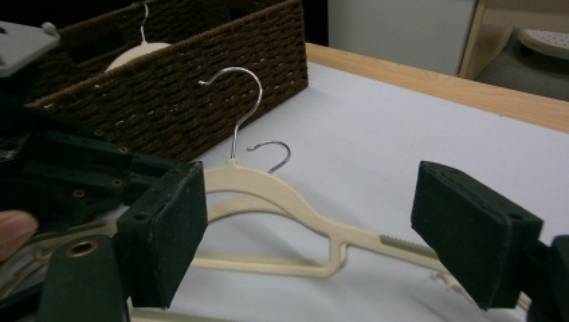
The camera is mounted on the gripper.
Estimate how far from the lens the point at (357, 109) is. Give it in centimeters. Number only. 36.3
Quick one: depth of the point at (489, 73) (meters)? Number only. 1.449
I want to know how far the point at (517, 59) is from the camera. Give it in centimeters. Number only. 149.2
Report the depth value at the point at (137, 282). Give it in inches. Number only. 2.7
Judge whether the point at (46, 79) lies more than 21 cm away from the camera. yep
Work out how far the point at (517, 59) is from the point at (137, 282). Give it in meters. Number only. 1.965
